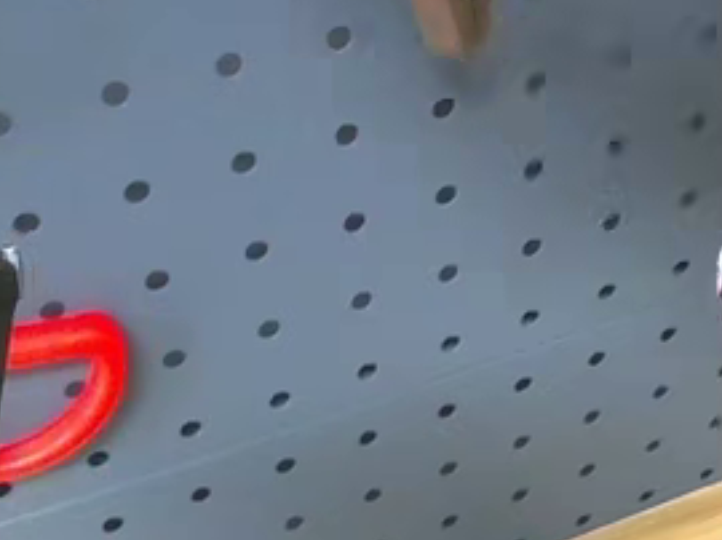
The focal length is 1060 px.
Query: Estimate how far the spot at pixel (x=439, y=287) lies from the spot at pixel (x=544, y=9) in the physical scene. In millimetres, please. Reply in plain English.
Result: I get 77 millimeters.
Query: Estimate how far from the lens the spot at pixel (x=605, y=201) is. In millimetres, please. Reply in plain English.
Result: Close to 285 millimeters.
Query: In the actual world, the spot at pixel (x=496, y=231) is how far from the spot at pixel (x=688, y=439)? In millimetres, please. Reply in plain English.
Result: Roughly 130 millimeters in a straight line.
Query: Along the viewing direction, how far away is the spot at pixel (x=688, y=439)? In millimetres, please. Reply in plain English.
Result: It's about 360 millimeters away.
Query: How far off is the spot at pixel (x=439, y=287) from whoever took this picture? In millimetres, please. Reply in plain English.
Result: About 278 millimeters.
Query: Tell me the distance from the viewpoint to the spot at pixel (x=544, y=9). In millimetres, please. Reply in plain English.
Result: It's about 241 millimeters away.
